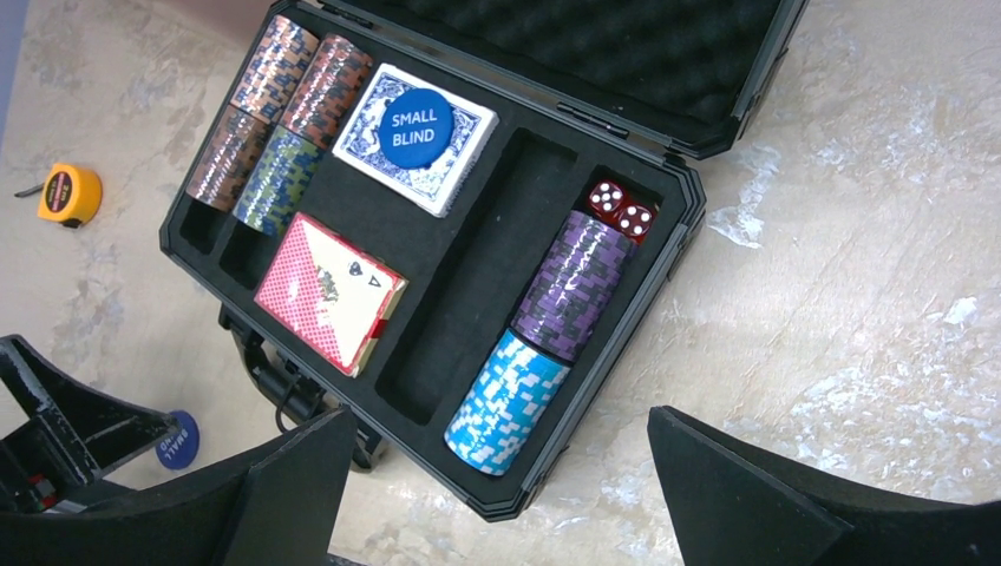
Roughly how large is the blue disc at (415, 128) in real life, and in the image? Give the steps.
True size ≈ 4.8 cm
Endpoints: (403, 168), (429, 89)
Size in the image = sqrt((429 - 403)^2 + (168 - 89)^2) = 83 px
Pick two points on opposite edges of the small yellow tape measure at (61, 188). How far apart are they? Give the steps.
True size ≈ 5.6 cm
Endpoints: (50, 221), (69, 165)
Size in the image = sqrt((69 - 50)^2 + (221 - 165)^2) = 59 px
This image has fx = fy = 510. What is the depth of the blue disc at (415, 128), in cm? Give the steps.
Depth = focal length * true size / size in the image = 510 * 4.8 / 83 = 29.5 cm
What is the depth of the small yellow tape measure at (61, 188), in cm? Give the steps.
Depth = focal length * true size / size in the image = 510 * 5.6 / 59 = 48.4 cm
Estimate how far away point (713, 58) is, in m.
0.238
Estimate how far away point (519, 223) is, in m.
0.302
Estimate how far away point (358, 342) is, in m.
0.296
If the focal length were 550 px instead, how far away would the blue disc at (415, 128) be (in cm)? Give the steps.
Depth = focal length * true size / size in the image = 550 * 4.8 / 83 = 31.8 cm
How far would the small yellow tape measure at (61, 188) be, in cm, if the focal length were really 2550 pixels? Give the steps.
Depth = focal length * true size / size in the image = 2550 * 5.6 / 59 = 242.0 cm
